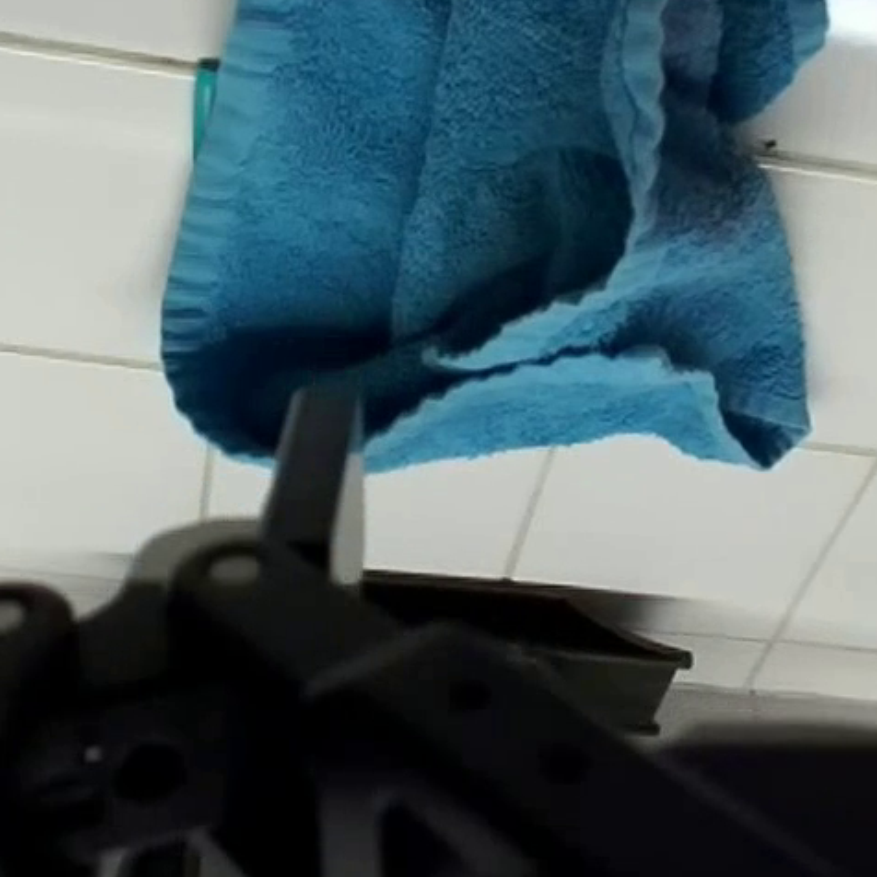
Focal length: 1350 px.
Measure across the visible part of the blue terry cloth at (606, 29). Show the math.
True span ≈ 14.1 cm
Edge pixels: (239, 14), (821, 38)
Apparent span = √((821 − 239)² + (38 − 14)²) = 582 px
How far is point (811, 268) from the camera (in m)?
0.40
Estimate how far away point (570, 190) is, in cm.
36.2
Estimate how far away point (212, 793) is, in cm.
11.6
